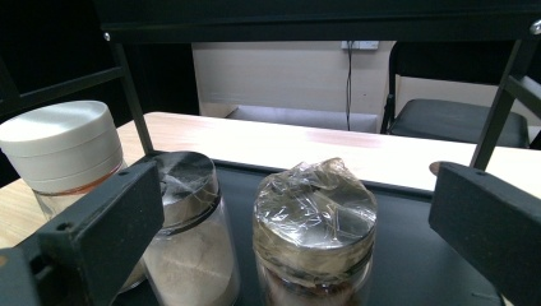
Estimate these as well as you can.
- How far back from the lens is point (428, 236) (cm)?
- 29.0 centimetres
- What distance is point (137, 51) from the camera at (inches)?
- 45.0 inches
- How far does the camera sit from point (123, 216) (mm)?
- 70 millimetres
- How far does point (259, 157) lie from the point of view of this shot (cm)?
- 46.8 centimetres
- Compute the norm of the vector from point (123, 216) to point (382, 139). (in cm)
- 49.9 centimetres
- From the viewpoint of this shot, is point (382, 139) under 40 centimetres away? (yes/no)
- no
